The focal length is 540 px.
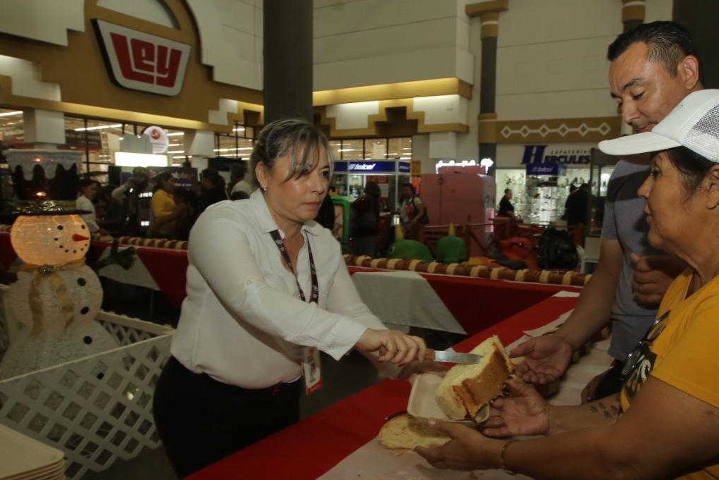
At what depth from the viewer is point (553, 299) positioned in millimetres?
3694

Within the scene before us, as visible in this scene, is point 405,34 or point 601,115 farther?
point 405,34

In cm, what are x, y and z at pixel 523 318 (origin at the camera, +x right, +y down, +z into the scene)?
(101, 48, 318)

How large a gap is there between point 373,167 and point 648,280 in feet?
55.3

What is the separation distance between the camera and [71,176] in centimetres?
386

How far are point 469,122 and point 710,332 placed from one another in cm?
1692

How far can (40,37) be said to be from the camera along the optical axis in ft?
44.5

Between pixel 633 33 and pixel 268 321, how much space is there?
5.49 feet

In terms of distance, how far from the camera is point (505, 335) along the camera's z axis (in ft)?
9.13

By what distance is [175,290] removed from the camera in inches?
252

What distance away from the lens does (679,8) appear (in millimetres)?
4620

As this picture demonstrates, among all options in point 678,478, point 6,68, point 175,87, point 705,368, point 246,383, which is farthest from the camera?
point 175,87

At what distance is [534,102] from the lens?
15.6 metres

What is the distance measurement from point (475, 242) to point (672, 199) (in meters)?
9.49

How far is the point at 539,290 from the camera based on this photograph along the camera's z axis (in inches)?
164

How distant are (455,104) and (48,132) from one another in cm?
1063

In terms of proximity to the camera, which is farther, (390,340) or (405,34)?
(405,34)

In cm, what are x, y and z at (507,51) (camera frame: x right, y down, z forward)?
(450, -562, 1623)

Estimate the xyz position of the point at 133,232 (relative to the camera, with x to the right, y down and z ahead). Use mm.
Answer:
(-4173, -93, 10960)

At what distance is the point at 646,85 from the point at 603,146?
0.73 m

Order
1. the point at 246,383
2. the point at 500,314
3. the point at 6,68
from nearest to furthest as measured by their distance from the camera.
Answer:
the point at 246,383, the point at 500,314, the point at 6,68

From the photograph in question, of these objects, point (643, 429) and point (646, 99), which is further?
point (646, 99)

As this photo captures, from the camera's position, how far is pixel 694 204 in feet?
3.45
